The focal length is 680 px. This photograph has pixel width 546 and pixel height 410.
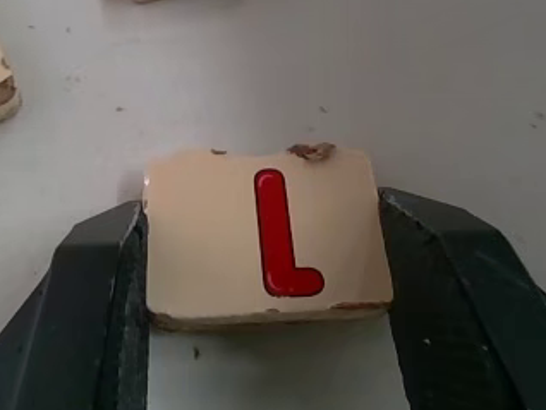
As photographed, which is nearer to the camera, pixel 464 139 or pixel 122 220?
pixel 122 220

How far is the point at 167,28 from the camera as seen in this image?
114 millimetres

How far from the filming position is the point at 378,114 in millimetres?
113

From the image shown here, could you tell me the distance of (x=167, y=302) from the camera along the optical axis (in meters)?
0.09

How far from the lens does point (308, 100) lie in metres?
0.11

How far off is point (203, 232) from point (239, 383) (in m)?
0.02

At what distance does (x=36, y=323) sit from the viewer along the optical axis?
2.63 inches

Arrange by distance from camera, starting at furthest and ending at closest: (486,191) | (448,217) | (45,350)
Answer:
(486,191), (448,217), (45,350)

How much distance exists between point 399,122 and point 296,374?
0.04 meters

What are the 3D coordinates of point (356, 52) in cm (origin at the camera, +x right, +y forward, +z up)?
(1.4, 11.7, 2.6)

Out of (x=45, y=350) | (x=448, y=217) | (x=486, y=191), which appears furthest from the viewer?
(x=486, y=191)

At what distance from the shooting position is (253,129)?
0.11m

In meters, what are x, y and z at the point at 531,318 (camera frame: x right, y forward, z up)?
(0.025, 0.070, -0.011)

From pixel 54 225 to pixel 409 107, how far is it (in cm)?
6.1

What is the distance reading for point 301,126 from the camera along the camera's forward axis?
11.1cm

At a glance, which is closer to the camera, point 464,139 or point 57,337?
point 57,337

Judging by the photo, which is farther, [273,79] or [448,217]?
[273,79]

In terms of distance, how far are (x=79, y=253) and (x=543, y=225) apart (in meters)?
0.07

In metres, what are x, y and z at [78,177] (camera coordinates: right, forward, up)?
(-0.030, 0.103, 0.004)

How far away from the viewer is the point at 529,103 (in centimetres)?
11.8

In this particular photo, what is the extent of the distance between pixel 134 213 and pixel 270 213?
19 millimetres

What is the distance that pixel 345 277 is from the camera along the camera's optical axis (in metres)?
0.10
